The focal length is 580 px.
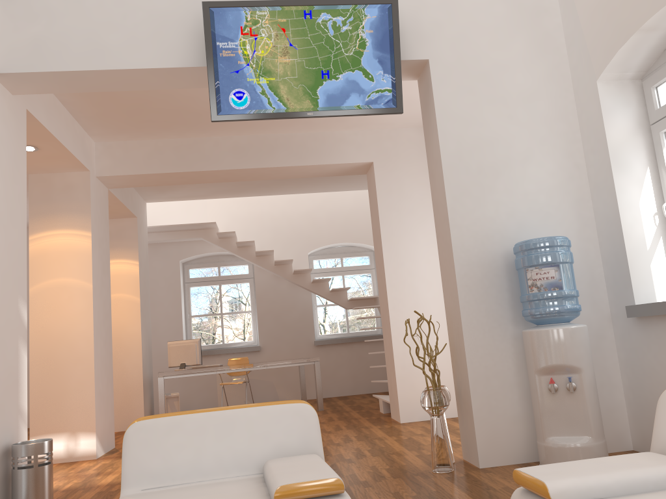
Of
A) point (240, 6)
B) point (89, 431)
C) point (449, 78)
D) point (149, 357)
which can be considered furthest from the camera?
point (149, 357)

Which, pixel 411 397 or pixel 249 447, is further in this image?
pixel 411 397

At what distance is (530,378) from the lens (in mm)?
3811

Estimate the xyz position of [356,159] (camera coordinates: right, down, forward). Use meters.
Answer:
(0.27, -1.06, 6.78)

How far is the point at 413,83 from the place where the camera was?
5.72m

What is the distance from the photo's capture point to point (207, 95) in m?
5.56

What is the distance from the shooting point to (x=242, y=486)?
2457mm

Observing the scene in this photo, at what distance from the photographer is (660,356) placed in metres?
3.69

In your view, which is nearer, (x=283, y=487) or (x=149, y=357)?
(x=283, y=487)

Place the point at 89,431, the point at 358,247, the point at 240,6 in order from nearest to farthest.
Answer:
the point at 240,6 → the point at 89,431 → the point at 358,247

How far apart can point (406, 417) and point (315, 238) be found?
15.9 ft

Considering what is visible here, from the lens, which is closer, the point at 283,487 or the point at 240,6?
the point at 283,487

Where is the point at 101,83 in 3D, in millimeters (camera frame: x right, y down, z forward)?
(-1729, -1242, 4312)

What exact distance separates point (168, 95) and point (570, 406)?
4.35 metres

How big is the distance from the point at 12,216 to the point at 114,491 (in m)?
2.15

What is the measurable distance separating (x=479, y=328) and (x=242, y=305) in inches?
346

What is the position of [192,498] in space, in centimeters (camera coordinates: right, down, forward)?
(-56, 100, 232)

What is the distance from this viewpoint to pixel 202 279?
34.7 feet

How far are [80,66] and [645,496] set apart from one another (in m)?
4.16

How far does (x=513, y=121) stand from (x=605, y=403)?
2.16 metres

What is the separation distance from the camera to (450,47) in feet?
14.5

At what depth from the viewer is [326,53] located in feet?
13.5

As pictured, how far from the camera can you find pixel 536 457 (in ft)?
13.0
